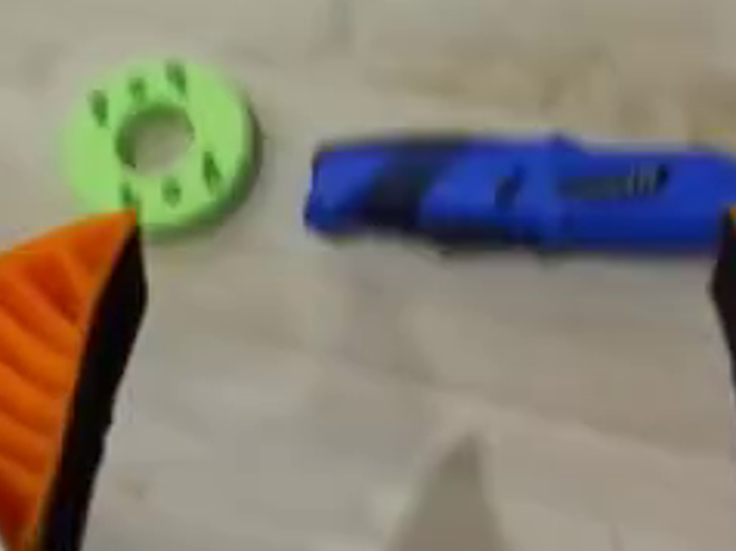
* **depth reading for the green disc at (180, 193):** 21 inches.
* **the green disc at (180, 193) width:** 4 inches.
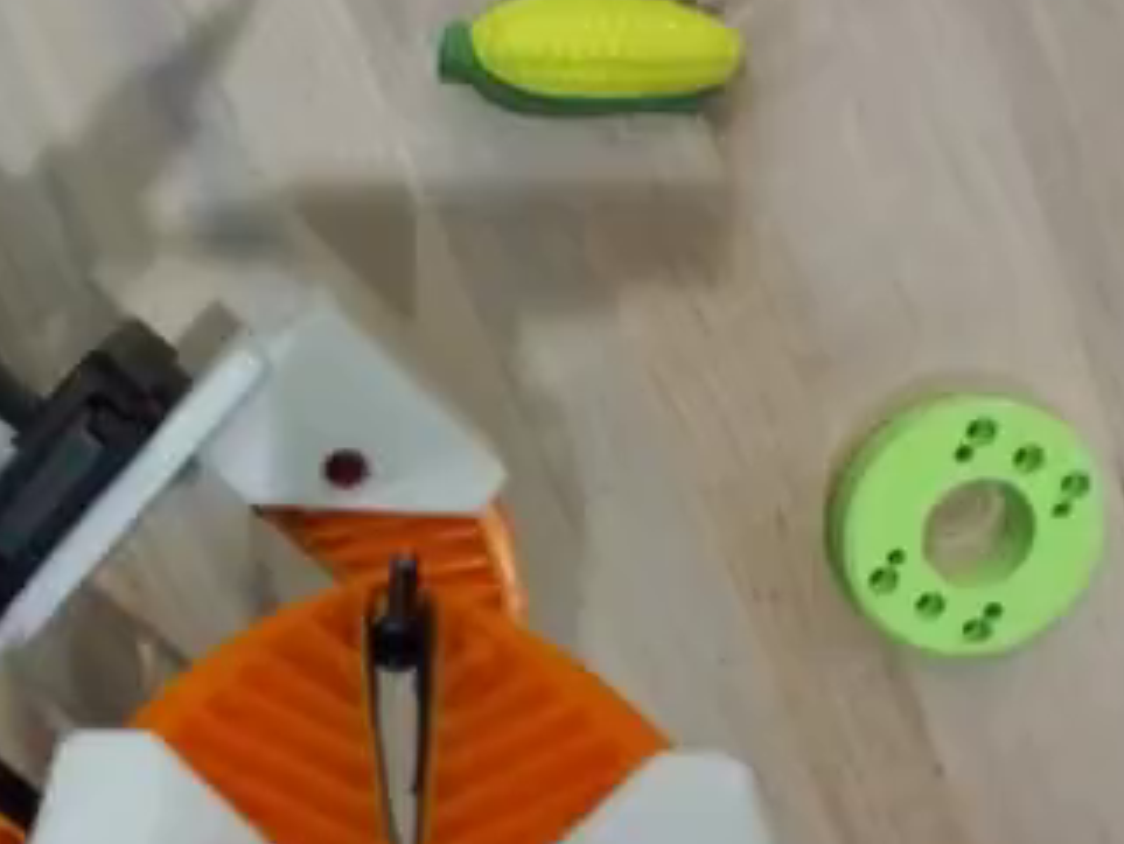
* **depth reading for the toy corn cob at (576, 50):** 15 inches.
